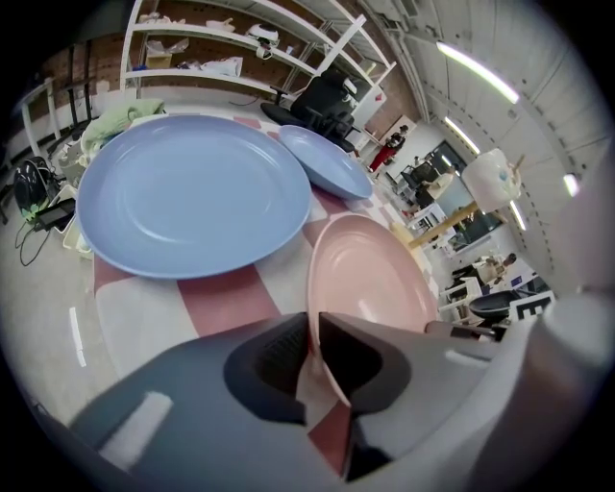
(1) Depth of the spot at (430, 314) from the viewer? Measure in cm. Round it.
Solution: 17cm
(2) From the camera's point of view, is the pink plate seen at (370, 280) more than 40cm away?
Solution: no
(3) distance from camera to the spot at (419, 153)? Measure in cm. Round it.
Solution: 379cm
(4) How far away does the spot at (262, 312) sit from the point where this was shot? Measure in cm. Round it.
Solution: 11cm
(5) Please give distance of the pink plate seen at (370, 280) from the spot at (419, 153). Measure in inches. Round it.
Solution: 239in
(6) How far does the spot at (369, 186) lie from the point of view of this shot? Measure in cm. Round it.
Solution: 33cm
